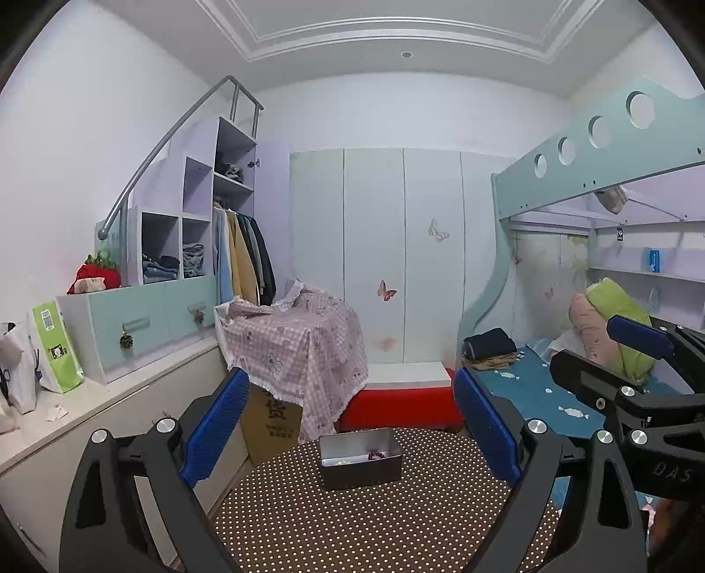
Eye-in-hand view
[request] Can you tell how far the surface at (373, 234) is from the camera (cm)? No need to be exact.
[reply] 177cm
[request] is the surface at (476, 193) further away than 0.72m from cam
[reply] yes
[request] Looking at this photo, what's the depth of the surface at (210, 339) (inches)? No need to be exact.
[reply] 46in
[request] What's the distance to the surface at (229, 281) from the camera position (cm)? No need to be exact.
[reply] 129cm
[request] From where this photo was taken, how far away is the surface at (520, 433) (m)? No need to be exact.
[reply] 0.07m
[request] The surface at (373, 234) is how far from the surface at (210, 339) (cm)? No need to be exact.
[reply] 119cm
